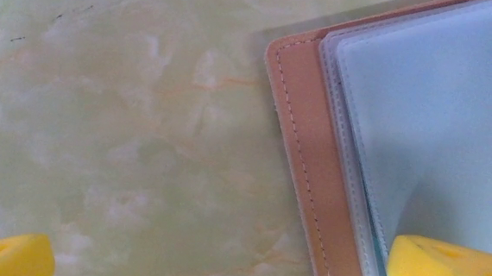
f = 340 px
**The grey pockets seen at 423,116: lateral and vertical shift needed to align the TCP? Use cm. Positive means right and up.**
5.8, 2.7

**From the fingertips, how far forward (along the gripper axis) is the grey pockets seen at 423,116? Use cm.**
1.8

